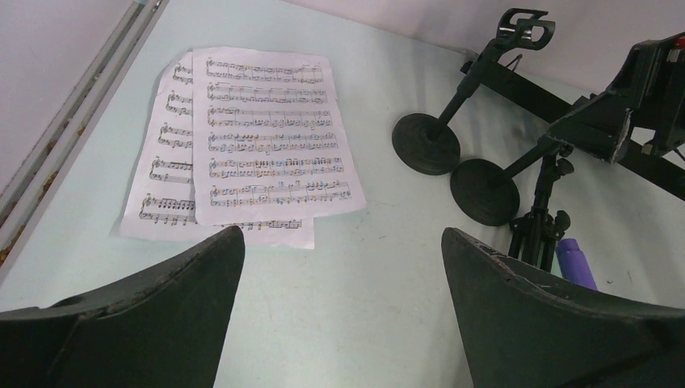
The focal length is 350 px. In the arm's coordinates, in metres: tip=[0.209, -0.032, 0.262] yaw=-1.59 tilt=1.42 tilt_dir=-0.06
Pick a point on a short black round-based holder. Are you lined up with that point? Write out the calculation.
Short black round-based holder: at (489, 201)
Where the gripper would land, going straight down: (281, 333)
Offset right in the image ≈ 0.282 m
Offset up in the image ≈ 0.186 m
Image right, in the arm's axes = (cos(yaw), sin(yaw)) = (cos(-1.59), sin(-1.59)) = (-0.019, -1.000)
Image up, in the arm's axes = (-sin(yaw), cos(yaw)) = (1.000, -0.019)
Move = offset right × image right + offset up × image up = 0.282 × (-0.019, -1.000) + 0.186 × (1.000, -0.019) = (0.181, -0.286) m
Goal = tip + move = (0.209, -0.032) + (0.181, -0.286) = (0.390, -0.318) m
Distance to move = √(0.181² + (-0.286)²) = 0.338 m
Lined up (within 0.02 m)? 0.338 ≥ 0.02, so no
